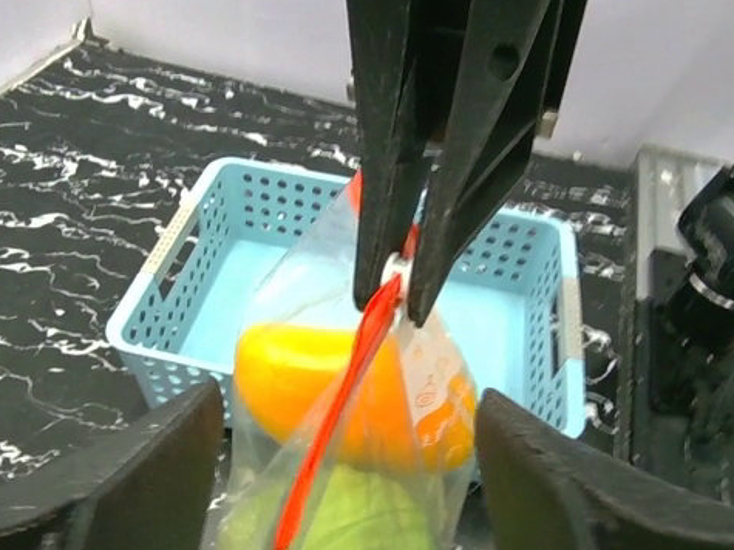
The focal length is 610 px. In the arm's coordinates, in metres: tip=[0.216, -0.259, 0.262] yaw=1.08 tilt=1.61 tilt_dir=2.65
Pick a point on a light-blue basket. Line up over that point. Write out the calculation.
Light-blue basket: pixel (509, 300)
Going straight down, the gripper lands at: (326, 536)
Error right in the picture ≈ 0.158 m
Error up in the picture ≈ 0.283 m
Picture right, in the arm's axes = (cos(yaw), sin(yaw)) = (cos(1.08), sin(1.08)) = (0.471, 0.882)
Picture up, in the arm's axes = (-sin(yaw), cos(yaw)) = (-0.882, 0.471)
Move = error right × picture right + error up × picture up = 0.158 × (0.471, 0.882) + 0.283 × (-0.882, 0.471) = (-0.175, 0.273) m
Goal = tip + move = (0.216, -0.259) + (-0.175, 0.273) = (0.041, 0.014) m
Distance to move = √((-0.175)² + 0.273²) = 0.324 m
Lined up already (within 0.02 m)? 0.324 ≥ 0.02, so no
